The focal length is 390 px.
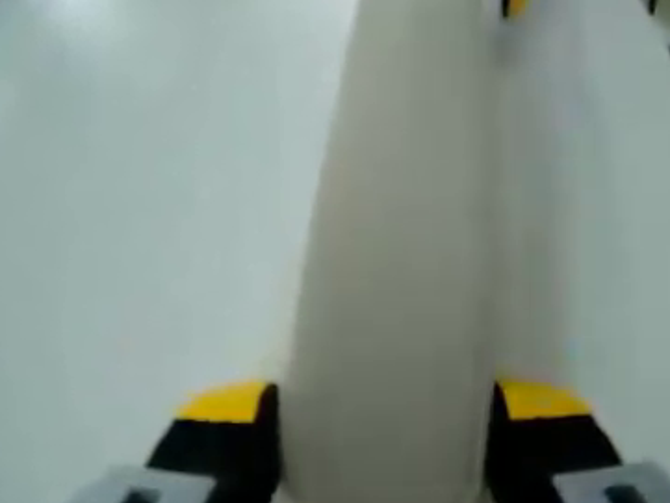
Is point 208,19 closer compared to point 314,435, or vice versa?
point 314,435

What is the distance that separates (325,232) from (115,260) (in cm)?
10.4

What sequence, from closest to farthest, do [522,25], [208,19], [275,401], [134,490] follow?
1. [134,490]
2. [275,401]
3. [522,25]
4. [208,19]

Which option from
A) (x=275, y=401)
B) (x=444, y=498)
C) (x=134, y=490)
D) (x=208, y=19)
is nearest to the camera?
(x=134, y=490)

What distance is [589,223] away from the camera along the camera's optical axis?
0.133m

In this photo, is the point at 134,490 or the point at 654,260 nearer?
the point at 134,490

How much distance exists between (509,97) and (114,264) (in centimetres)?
19.5

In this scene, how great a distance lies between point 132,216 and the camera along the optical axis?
0.524ft

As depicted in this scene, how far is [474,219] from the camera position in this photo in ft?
0.361

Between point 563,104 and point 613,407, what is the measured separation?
0.452ft

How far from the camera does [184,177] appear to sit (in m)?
0.162

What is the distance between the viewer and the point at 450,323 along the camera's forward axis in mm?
99

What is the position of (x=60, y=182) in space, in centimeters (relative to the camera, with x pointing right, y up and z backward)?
(-15.4, 3.3, -17.4)

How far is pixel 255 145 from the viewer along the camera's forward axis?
0.534ft

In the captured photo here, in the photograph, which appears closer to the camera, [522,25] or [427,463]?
[427,463]

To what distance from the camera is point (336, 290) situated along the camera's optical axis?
0.350 ft

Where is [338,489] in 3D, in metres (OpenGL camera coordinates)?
(-0.001, -0.062, -0.088)

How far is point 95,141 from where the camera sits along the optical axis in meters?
0.179

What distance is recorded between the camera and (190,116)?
17.4 centimetres

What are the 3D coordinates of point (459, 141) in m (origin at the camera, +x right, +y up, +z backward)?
(0.039, 0.035, -0.115)

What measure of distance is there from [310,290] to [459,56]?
9.8cm

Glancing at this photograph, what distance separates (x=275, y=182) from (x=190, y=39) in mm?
121

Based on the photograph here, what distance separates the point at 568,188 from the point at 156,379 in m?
0.184
